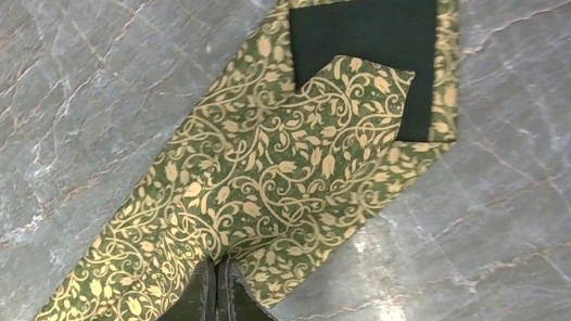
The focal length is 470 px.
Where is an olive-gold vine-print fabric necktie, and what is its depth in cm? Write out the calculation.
Location: (316, 129)
Endpoints: (183, 122), (336, 248)
Apparent span = √((336 − 183)² + (248 − 122)²) = 198 px
Actual span ≈ 7.5 cm
Distance = focal length × actual span / apparent span = 470 × 7.5 / 198 = 17.8 cm
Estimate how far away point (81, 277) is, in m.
0.196
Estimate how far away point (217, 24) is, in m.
0.178
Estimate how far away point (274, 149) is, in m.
0.174
